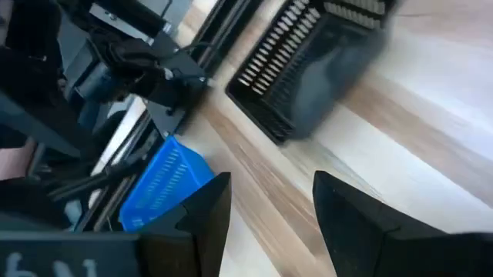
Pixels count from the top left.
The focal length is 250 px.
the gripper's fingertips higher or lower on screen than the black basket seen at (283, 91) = lower
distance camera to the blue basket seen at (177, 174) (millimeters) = 375
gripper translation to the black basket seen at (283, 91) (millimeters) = 32 to the right; 4 up; 208 forward
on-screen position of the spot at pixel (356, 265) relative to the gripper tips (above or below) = below
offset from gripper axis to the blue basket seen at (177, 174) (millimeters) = 116 to the left; 125 down
